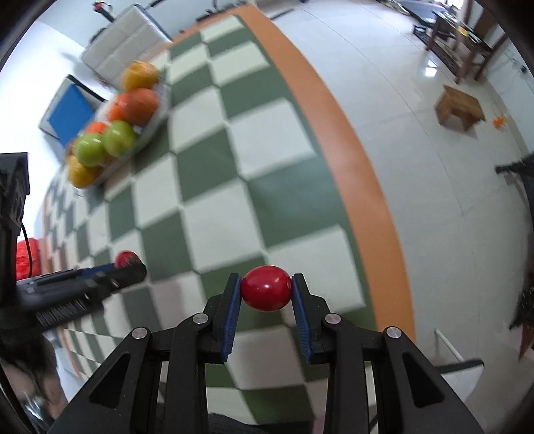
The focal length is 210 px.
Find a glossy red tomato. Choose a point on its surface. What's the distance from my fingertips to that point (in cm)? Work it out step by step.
Where the fingertips would meet: pixel (267, 283), depth ≈ 12.9 cm
Glossy red tomato: pixel (266, 293), depth ≈ 10.9 cm
Forward = object depth - fingertip depth = 10.9 - 12.9 = -2.0 cm
Right of the fingertips ≈ 0.0 cm
Down from the fingertips ≈ 0.0 cm
Distance = √(forward² + right² + down²) = √((-2.0)² + 0.0² + 0.0²) = 2.0 cm
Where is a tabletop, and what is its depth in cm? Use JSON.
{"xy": [214, 114], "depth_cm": 22.8}
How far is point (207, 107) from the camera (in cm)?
23.2
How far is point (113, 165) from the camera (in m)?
0.249
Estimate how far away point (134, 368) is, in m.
0.044
